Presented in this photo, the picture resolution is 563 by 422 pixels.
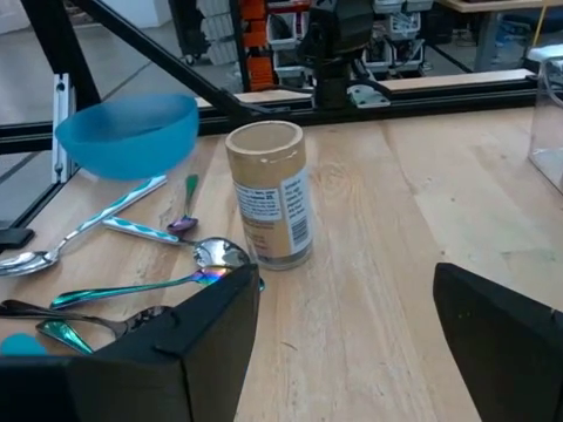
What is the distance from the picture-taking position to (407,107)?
0.548 meters

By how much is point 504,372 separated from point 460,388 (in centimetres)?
17.6

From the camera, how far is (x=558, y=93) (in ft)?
1.286

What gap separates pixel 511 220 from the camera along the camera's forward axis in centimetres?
33.5

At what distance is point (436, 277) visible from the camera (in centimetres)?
10.2

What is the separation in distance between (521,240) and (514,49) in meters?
2.881

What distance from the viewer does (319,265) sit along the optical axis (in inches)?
12.59

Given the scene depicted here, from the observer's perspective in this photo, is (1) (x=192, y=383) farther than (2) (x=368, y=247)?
No

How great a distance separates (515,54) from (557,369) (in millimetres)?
3158

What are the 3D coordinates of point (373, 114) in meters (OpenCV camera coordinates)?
(0.138, -0.144, 0.554)

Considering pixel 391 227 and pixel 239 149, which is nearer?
pixel 239 149

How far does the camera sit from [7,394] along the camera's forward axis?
1.48 inches

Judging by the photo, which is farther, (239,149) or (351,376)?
(239,149)

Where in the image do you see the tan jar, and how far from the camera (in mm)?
(270, 192), 274 mm

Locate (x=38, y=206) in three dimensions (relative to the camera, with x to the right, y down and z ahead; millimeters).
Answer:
(-279, -5, 454)

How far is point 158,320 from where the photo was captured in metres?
0.073

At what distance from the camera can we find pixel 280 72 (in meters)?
2.111

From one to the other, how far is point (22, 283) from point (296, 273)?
0.792ft
